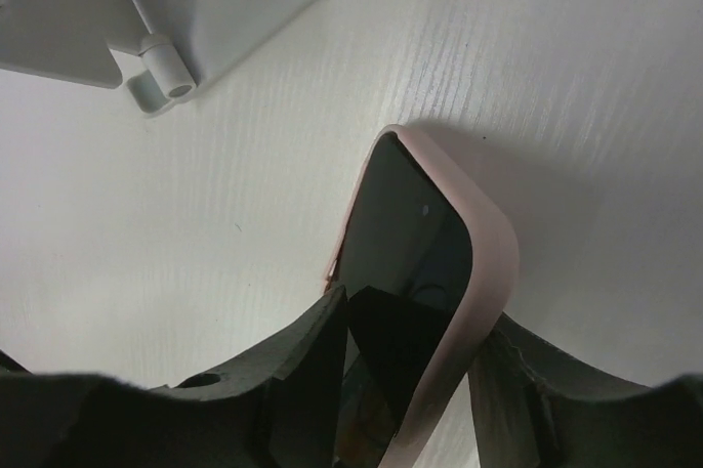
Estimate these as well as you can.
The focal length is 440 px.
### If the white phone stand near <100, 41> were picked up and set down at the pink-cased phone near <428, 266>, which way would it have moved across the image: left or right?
Right

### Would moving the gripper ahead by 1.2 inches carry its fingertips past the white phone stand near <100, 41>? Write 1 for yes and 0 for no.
0

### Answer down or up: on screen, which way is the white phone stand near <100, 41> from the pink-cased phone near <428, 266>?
Up

